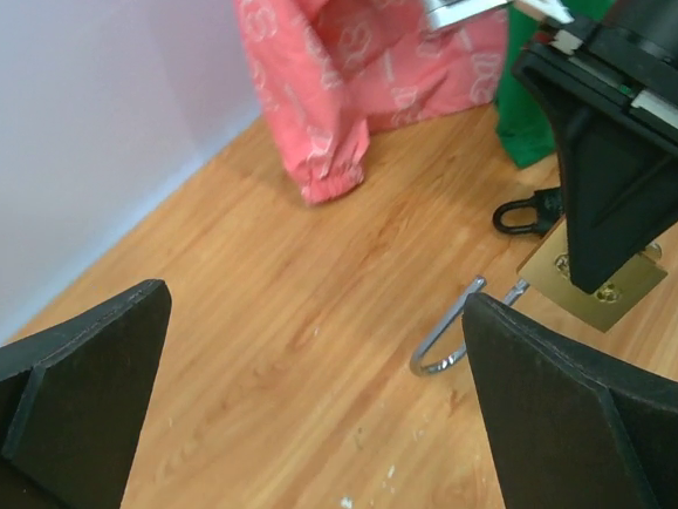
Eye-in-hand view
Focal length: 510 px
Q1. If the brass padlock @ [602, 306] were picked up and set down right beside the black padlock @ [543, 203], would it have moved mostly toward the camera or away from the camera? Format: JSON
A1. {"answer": "away from the camera"}

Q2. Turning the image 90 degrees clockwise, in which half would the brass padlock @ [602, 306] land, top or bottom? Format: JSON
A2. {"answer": "bottom"}

